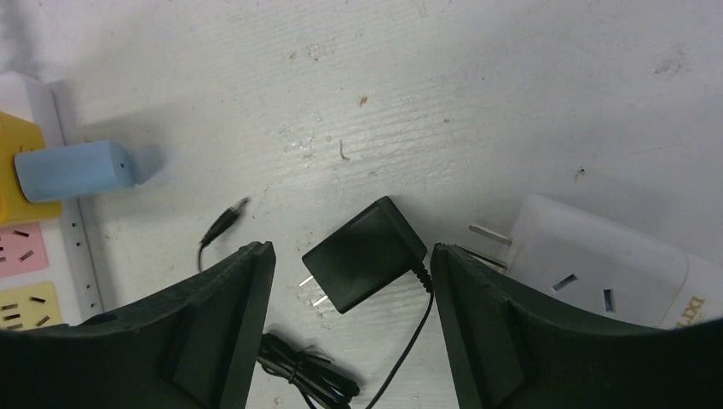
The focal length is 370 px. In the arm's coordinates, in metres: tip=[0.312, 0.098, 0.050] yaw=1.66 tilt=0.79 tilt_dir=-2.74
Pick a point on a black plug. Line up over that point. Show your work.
Black plug: pixel (373, 250)
Spot straight below the gripper: (365, 238)
Error right in the picture ≈ 0.005 m
Error up in the picture ≈ -0.005 m
Picture right, in the arm's axes = (cos(yaw), sin(yaw)) = (cos(1.66), sin(1.66)) = (-0.089, 0.996)
Picture up, in the arm's axes = (-sin(yaw), cos(yaw)) = (-0.996, -0.089)
Move = error right × picture right + error up × picture up = 0.005 × (-0.089, 0.996) + (-0.005) × (-0.996, -0.089) = (0.005, 0.005) m
Target = tip + move = (0.312, 0.098) + (0.005, 0.005) = (0.317, 0.103) m
Length of the move = √(0.005² + 0.005²) = 0.007 m
Lined up already (within 0.02 m)? 0.007 < 0.02, so yes
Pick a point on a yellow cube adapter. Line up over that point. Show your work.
Yellow cube adapter: pixel (21, 135)
Spot straight below the gripper: (365, 238)
Error right in the picture ≈ -0.190 m
Error up in the picture ≈ 0.049 m
Picture right, in the arm's axes = (cos(yaw), sin(yaw)) = (cos(1.66), sin(1.66)) = (-0.089, 0.996)
Picture up, in the arm's axes = (-sin(yaw), cos(yaw)) = (-0.996, -0.089)
Move = error right × picture right + error up × picture up = -0.190 × (-0.089, 0.996) + 0.049 × (-0.996, -0.089) = (-0.032, -0.194) m
Target = tip + move = (0.312, 0.098) + (-0.032, -0.194) = (0.280, -0.096) m
Length of the move = √((-0.032)² + (-0.194)²) = 0.197 m
Lined up already (within 0.02 m)? 0.197 ≥ 0.02, so no
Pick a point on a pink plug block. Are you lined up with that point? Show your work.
Pink plug block: pixel (23, 256)
Spot straight below the gripper: (365, 238)
Error right in the picture ≈ -0.212 m
Error up in the picture ≈ -0.022 m
Picture right, in the arm's axes = (cos(yaw), sin(yaw)) = (cos(1.66), sin(1.66)) = (-0.089, 0.996)
Picture up, in the arm's axes = (-sin(yaw), cos(yaw)) = (-0.996, -0.089)
Move = error right × picture right + error up × picture up = -0.212 × (-0.089, 0.996) + (-0.022) × (-0.996, -0.089) = (0.041, -0.209) m
Target = tip + move = (0.312, 0.098) + (0.041, -0.209) = (0.353, -0.111) m
Length of the move = √(0.041² + (-0.209)²) = 0.213 m
Lined up (within 0.02 m)? 0.213 ≥ 0.02, so no
